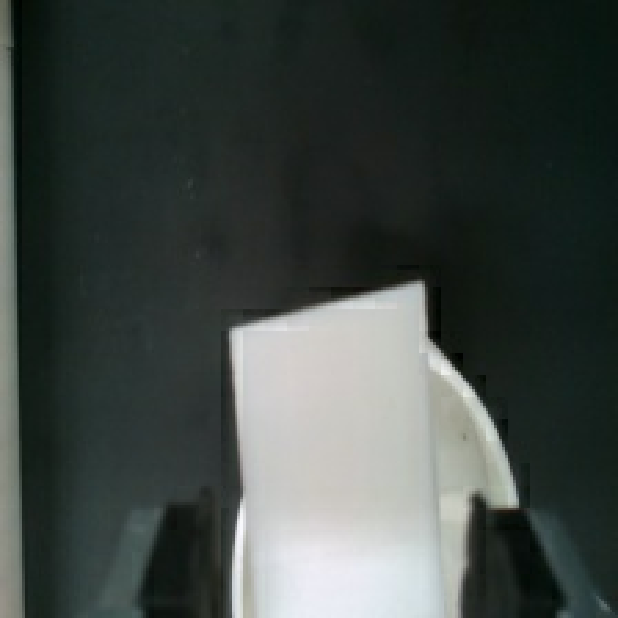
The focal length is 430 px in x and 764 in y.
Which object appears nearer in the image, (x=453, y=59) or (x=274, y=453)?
(x=274, y=453)

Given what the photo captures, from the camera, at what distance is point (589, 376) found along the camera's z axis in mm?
176

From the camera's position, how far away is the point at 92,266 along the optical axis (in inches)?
6.66

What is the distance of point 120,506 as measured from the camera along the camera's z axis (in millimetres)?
177

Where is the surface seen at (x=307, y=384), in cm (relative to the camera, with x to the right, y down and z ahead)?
(-0.1, 0.8, 7.7)

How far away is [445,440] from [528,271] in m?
0.051

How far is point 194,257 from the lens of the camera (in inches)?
6.68

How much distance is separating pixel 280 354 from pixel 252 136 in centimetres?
10.0

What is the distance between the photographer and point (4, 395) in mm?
159

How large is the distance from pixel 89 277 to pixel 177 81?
0.180 ft

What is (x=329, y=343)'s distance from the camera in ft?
0.251

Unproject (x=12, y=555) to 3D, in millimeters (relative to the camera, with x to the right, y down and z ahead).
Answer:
(-115, 54, 166)

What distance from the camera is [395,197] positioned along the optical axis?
169 mm

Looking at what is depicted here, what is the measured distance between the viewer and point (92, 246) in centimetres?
16.9

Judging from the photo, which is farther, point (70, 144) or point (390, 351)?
point (70, 144)

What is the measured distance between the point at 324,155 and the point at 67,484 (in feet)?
0.414

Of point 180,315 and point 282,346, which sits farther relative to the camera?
point 180,315

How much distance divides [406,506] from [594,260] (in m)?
0.136

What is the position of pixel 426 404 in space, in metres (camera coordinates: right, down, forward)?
(0.020, 0.010, 0.078)

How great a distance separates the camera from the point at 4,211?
6.21 inches

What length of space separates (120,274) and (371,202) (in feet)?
0.324
